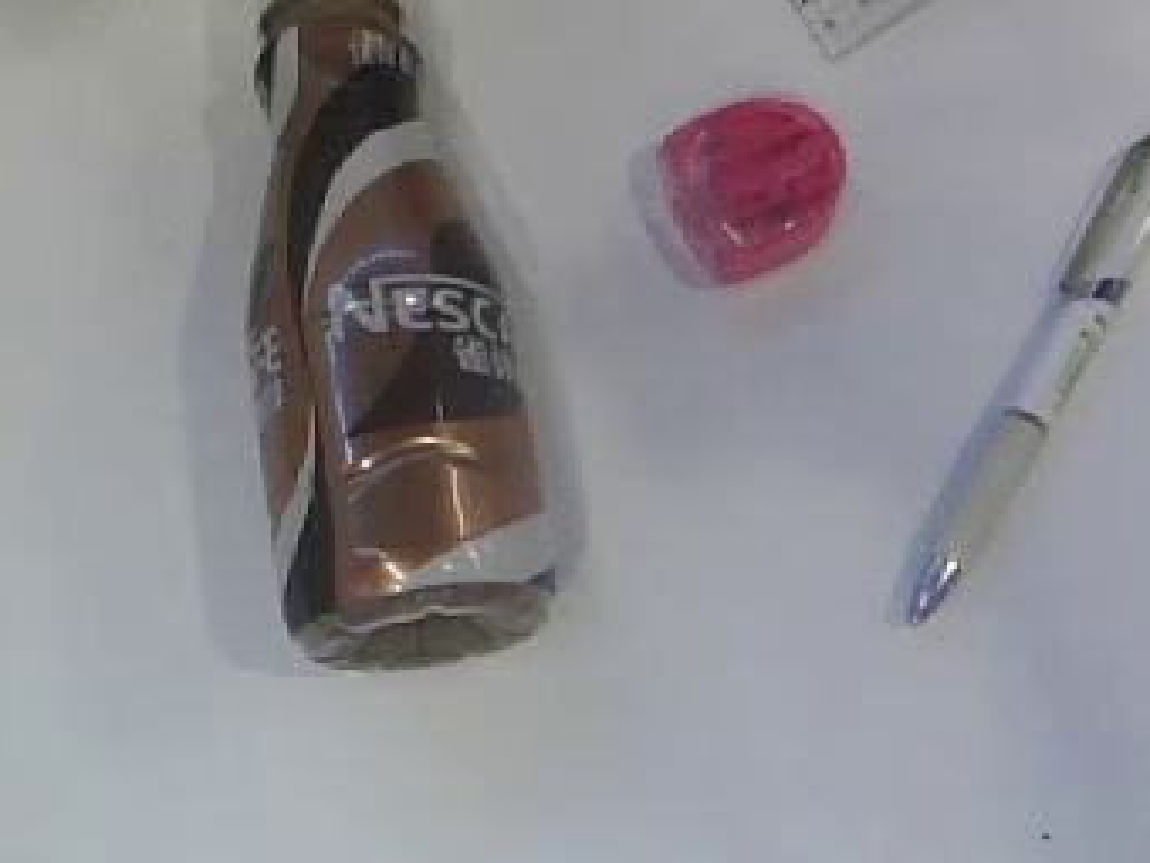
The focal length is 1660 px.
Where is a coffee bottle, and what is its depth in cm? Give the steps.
Pixel: (407, 505)
Edge pixels: (253, 308), (494, 276)
Apparent size = √((494 - 253)² + (308 - 276)²) = 243 px
Physical size ≈ 5.1 cm
Distance from the camera = focal length · physical size / apparent size = 1660 · 5.1 / 243 = 34.8 cm
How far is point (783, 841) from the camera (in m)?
0.372
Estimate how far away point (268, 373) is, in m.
0.349
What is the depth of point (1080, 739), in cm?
37.7
